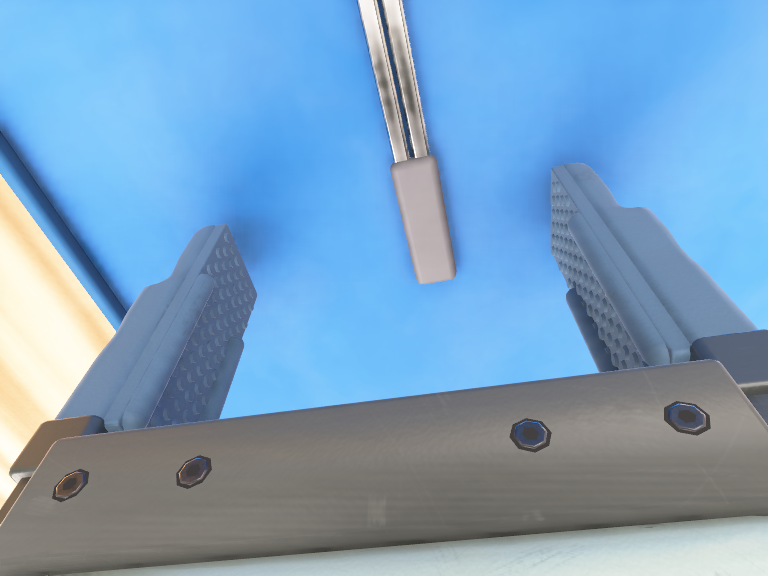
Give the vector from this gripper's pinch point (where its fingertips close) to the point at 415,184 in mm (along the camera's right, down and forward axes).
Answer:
(7, -15, -5)

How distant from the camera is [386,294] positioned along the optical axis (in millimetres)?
178

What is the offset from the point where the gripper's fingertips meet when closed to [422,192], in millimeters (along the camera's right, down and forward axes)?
(9, -13, -3)

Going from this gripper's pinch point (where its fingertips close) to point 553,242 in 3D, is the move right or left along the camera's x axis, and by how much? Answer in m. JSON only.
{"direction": "right", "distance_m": 0.048}

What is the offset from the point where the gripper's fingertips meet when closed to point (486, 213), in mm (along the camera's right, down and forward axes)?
(30, -8, 6)

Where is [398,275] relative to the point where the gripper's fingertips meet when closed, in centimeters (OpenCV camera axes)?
(0.3, 1.1, 2.1)

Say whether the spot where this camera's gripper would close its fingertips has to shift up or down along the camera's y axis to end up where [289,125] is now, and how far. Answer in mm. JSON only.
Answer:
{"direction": "up", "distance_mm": 31}

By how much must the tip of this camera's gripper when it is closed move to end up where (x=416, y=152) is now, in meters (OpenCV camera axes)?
(0.007, -0.023, -0.009)

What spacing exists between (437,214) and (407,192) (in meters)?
0.012

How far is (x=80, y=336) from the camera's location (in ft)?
0.668

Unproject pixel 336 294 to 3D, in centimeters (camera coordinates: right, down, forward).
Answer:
(-1.7, 0.2, 17.9)

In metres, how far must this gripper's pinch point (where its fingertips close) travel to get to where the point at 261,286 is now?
0.054

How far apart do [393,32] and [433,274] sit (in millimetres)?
74

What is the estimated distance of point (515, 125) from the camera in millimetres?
142

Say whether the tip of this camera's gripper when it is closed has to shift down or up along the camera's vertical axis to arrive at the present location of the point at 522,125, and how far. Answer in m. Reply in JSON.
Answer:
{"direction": "up", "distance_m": 0.030}

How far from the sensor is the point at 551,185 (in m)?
0.138

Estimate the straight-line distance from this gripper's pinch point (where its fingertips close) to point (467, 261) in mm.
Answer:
32

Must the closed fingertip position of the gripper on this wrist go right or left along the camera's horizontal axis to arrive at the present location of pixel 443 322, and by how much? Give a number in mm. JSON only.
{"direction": "right", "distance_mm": 20}

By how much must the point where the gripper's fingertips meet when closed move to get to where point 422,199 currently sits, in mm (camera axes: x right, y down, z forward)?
(9, -11, -2)
